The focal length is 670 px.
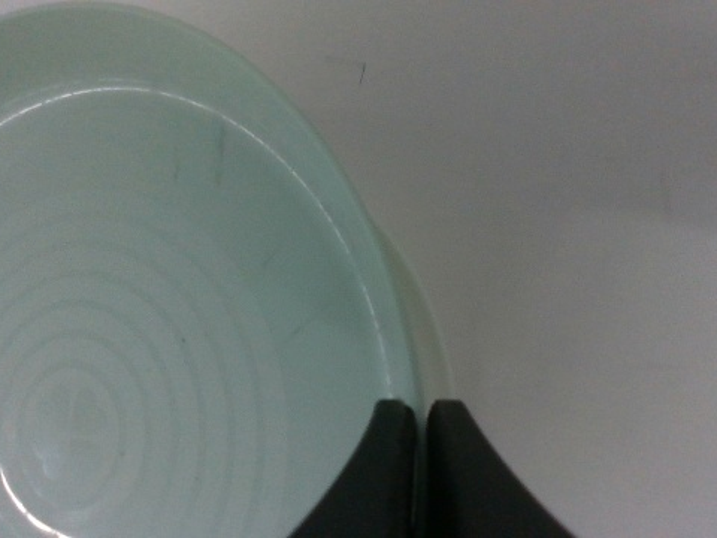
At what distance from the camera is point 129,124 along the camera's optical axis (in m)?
0.17

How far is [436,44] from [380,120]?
0.03 metres

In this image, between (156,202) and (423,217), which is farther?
(423,217)

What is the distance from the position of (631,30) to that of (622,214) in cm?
5.6

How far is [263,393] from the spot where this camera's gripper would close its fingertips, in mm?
45

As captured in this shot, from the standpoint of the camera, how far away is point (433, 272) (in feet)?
0.66

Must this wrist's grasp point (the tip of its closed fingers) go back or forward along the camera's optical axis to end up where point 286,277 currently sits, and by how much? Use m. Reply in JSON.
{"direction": "forward", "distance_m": 0.032}

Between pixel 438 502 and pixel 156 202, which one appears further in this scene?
pixel 156 202

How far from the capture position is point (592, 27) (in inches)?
7.93

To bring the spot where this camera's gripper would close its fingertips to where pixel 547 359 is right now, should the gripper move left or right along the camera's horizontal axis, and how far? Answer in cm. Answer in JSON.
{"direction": "right", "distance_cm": 4.3}

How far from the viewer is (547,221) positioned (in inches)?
7.66

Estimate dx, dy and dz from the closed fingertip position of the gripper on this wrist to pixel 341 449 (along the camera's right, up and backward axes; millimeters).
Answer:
(-14, -6, -28)

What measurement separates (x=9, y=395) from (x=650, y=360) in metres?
0.17

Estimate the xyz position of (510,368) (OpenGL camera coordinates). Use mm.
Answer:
(43, -28, -190)

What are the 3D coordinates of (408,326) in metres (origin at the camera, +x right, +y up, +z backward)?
(0.015, -0.017, -0.200)

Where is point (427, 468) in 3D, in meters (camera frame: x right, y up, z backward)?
(0.011, -0.031, -0.106)

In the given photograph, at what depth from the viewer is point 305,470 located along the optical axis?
0.15 meters

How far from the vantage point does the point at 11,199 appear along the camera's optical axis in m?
0.17

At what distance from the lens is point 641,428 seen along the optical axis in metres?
0.18

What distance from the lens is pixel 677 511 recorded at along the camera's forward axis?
0.17 meters

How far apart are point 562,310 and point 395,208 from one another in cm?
5.8

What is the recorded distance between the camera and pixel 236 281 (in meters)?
0.15

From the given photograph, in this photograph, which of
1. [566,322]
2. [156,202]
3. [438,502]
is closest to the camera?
[438,502]

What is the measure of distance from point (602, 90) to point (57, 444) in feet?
0.57

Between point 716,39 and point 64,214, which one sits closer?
point 64,214

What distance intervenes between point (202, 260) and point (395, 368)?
0.225 feet

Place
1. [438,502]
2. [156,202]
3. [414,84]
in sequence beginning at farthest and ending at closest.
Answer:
[414,84] → [156,202] → [438,502]
